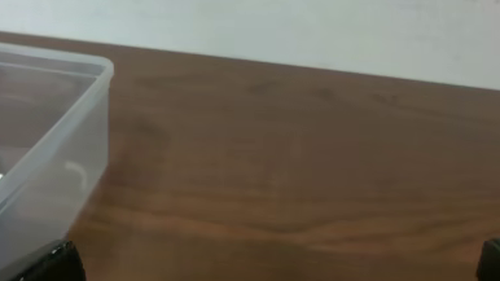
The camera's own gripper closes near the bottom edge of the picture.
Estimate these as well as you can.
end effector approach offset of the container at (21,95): 10.2in.
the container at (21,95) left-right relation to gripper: Left.
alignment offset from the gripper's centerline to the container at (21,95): 8.5in left, 2.3in down.
